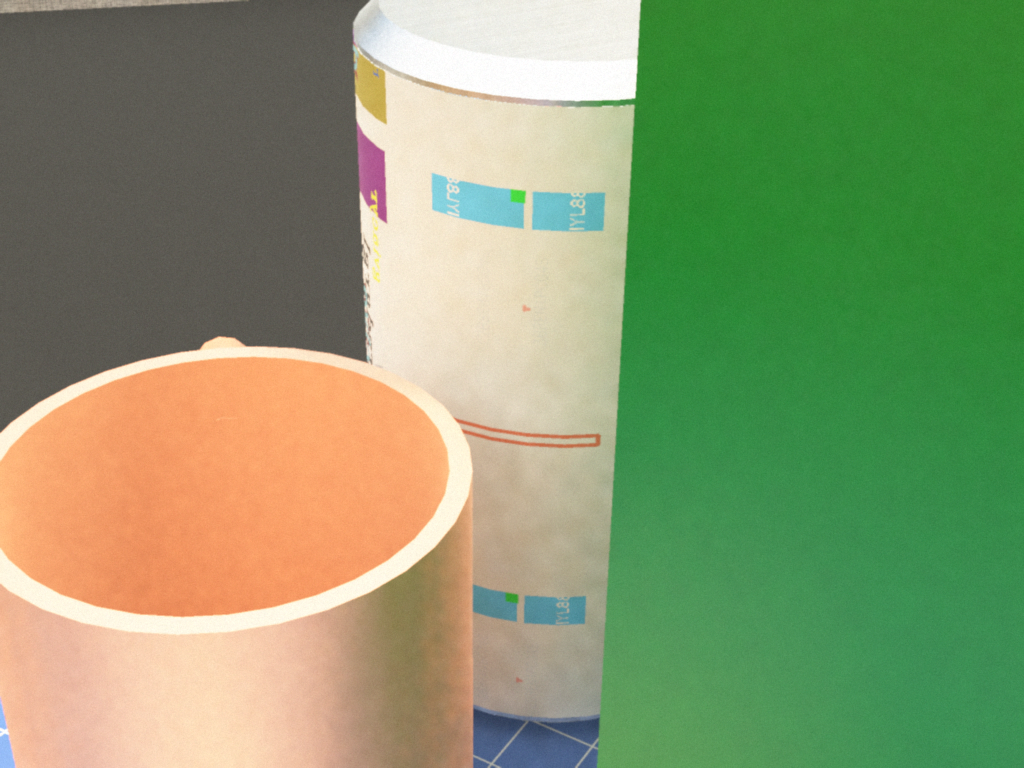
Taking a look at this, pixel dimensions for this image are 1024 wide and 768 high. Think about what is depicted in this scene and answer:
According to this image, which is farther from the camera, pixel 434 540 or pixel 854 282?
pixel 434 540

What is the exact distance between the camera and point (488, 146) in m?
0.210

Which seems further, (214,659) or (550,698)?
(550,698)

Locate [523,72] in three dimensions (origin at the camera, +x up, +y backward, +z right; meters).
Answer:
(0.043, -0.206, 0.002)

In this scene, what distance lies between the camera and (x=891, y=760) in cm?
14.9

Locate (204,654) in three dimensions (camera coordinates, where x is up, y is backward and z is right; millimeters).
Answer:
(-31, -174, -36)

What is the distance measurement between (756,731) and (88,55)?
338.7cm

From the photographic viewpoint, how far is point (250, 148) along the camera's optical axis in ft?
9.412

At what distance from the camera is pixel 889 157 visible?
0.120 m

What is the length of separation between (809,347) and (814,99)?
2.2 cm

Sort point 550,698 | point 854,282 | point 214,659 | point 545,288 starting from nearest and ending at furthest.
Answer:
1. point 854,282
2. point 214,659
3. point 545,288
4. point 550,698

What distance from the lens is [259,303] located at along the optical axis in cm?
233.4

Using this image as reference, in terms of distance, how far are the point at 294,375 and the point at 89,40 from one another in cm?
339.4

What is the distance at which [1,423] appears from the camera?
6.666ft

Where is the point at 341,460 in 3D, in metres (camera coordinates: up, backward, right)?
(-0.012, -0.233, -0.026)

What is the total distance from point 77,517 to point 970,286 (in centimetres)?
14.6

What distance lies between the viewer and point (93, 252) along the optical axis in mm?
2479

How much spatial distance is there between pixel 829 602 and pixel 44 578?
12.4 cm

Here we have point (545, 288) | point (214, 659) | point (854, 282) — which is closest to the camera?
point (854, 282)

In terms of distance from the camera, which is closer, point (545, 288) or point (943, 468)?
point (943, 468)

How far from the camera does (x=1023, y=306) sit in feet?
0.398

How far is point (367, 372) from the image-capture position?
22.3 cm
